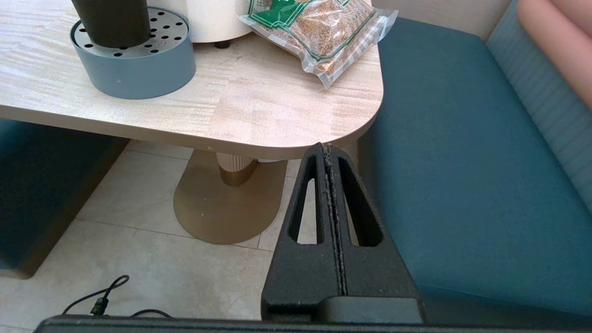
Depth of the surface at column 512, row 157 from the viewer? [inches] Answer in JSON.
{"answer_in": 30.9}

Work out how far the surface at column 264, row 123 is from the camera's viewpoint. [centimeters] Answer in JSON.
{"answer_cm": 32.4}

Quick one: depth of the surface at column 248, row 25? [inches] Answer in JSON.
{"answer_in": 14.7}

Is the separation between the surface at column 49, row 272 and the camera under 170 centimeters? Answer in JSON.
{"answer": true}

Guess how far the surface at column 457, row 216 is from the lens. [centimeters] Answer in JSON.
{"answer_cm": 64.7}

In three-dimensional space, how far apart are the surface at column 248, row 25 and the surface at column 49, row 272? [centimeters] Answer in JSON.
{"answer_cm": 98.5}

